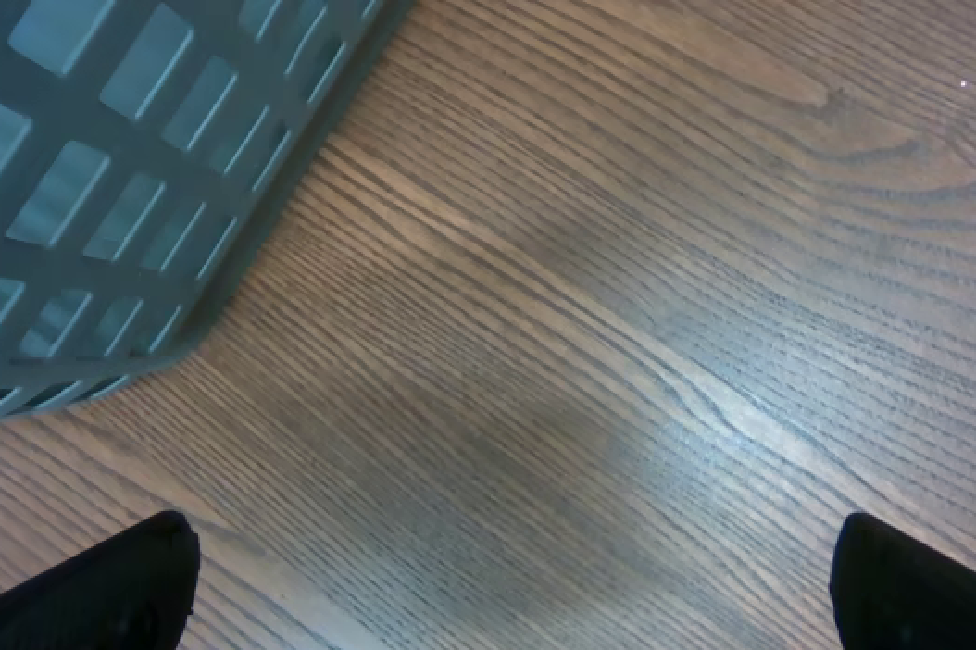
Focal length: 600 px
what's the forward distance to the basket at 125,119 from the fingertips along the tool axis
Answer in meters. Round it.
Roughly 0.08 meters

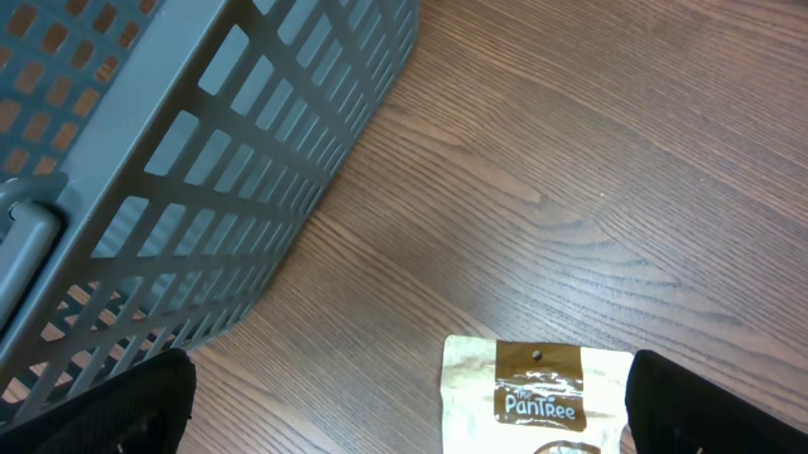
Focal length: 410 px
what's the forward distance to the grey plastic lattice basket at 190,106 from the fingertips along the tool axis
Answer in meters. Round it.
Roughly 0.08 meters

